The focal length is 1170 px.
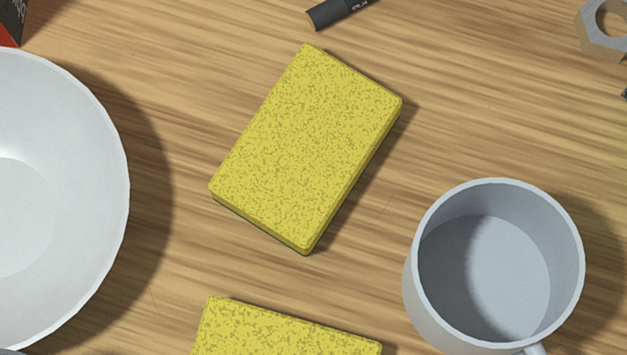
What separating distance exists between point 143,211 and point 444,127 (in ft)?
0.619

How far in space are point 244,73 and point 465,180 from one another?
15.0 cm

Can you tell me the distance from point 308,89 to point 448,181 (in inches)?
3.99

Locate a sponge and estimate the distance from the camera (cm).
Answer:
(305,149), 67.6 cm

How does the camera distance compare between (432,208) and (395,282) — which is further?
(395,282)

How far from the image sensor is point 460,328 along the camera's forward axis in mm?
677

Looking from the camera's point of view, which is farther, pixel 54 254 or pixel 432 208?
pixel 54 254

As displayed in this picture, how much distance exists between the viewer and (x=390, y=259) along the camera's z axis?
691 millimetres

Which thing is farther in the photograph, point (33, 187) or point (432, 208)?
point (33, 187)

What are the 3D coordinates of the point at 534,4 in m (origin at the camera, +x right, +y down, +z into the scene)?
(0.137, -0.107, 0.727)

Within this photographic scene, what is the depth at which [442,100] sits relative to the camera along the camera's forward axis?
2.342 ft

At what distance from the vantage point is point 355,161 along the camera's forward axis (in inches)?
26.52

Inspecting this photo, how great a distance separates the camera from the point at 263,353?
651 mm

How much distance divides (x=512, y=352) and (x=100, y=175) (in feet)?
0.836

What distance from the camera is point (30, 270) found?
2.256ft

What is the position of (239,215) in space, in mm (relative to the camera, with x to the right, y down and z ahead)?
(-44, 23, 695)

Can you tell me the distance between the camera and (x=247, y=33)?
0.725m

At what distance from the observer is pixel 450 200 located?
2.054 ft
